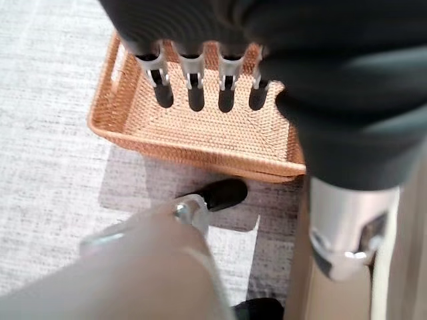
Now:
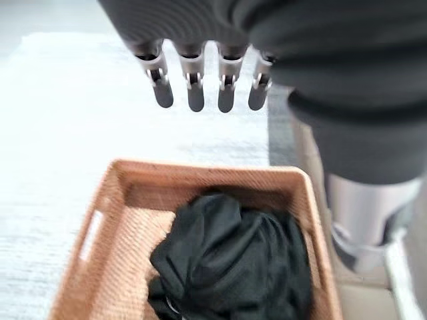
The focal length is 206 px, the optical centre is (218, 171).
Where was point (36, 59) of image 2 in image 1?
out of view
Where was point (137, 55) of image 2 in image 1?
on the gripper
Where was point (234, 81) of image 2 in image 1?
on the gripper
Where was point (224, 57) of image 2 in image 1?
on the gripper
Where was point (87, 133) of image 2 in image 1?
out of view
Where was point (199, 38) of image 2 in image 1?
on the gripper
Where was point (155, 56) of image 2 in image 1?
on the gripper
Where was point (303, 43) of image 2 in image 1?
on the gripper
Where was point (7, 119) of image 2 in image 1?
out of view
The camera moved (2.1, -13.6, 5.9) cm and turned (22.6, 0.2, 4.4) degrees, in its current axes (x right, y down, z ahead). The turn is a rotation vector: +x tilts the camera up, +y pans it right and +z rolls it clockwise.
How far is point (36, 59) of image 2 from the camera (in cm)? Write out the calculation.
In image 1: out of view, so can't triangulate
Depth by eye ≈ 79.4 cm
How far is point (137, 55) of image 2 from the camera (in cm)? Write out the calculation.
In image 1: it moves with the camera, so can't triangulate
Depth by eye ≈ 9.7 cm
